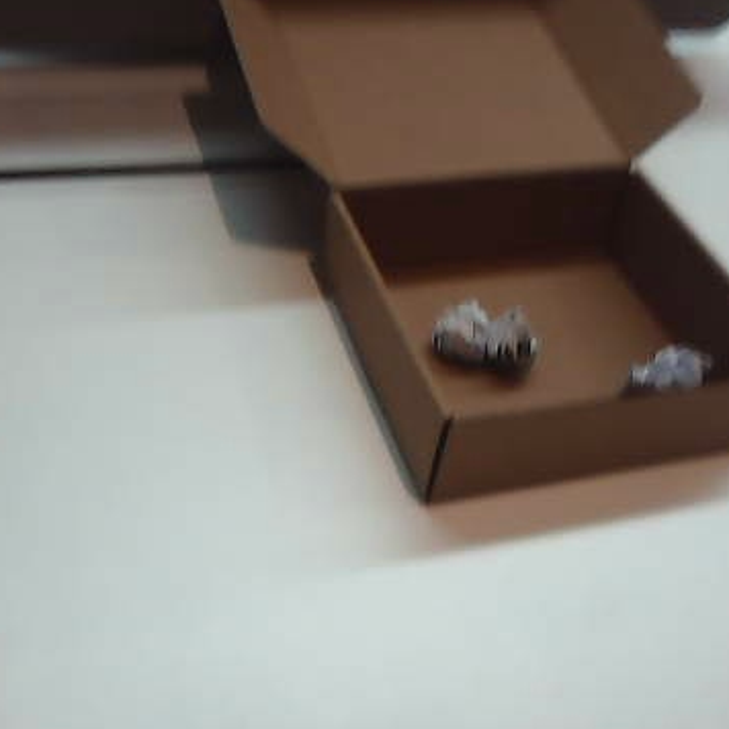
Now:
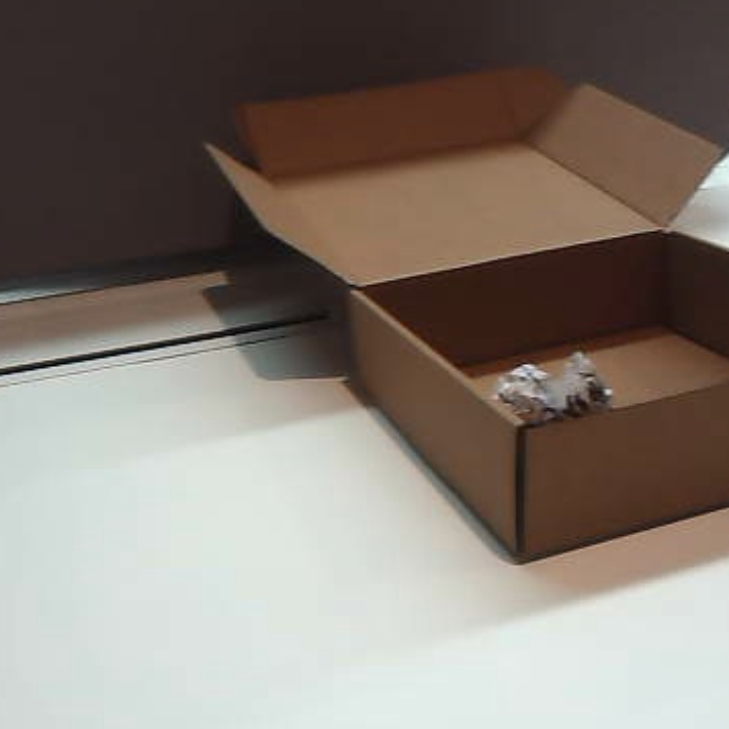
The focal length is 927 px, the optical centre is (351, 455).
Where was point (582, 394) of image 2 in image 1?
[512, 347]
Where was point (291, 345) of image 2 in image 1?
[263, 197]
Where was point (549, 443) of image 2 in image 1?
[467, 432]
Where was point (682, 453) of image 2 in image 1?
[573, 440]
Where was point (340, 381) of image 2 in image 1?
[306, 261]
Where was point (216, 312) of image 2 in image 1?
[194, 134]
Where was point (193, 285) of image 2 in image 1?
[174, 83]
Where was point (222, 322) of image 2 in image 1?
[200, 150]
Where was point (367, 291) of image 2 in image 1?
[345, 197]
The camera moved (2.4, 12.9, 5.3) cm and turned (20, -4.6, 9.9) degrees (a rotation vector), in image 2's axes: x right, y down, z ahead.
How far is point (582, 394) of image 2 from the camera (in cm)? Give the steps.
Match in image 1: (512, 347)
Lens distortion: small
With the camera's turn undone = (512, 347) rotated by (-20, 4.6, -9.9) degrees = (600, 640)
Disparity in y = 640 - 394 = 246 px
Pixels from centre = 640 - 455 = 185 px
Depth = (focal length * move down - pixels from centre * move ahead) / disparity = (927 * 12.9 - 185 * 5.3) / 246 = (11958.3 - 980.5) / 246 = 10977.8 / 246 = 44.6 cm
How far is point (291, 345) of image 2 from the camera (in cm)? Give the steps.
Match in image 1: (263, 197)
Lens distortion: small
With the camera's turn undone = (263, 197) rotated by (-20, 4.6, -9.9) degrees = (326, 538)
Disparity in y = 538 - 345 = 193 px
Pixels from centre = 538 - 455 = 83 px
Depth = (focal length * move down - pixels from centre * move ahead) / disparity = (927 * 12.9 - 83 * 5.3) / 193 = (11958.3 - 439.9) / 193 = 11518.4 / 193 = 59.7 cm
